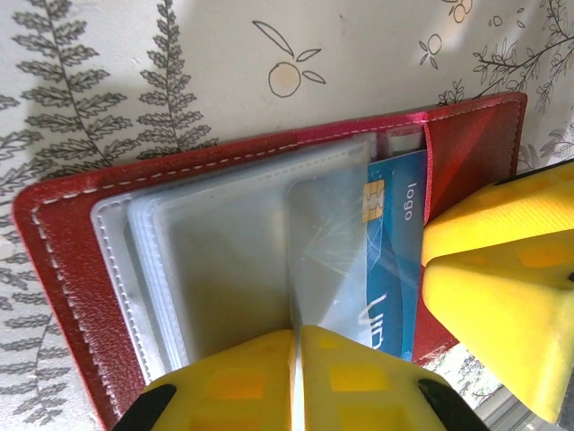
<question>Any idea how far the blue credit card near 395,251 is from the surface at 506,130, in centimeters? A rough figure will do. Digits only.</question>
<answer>7</answer>
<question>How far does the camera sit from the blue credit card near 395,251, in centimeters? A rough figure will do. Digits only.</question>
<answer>11</answer>
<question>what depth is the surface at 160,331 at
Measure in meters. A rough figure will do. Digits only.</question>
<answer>0.08</answer>
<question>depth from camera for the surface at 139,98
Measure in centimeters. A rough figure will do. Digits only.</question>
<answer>7</answer>
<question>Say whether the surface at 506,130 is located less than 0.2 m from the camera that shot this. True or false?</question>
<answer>true</answer>
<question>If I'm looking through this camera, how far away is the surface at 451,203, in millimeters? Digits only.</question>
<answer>122</answer>
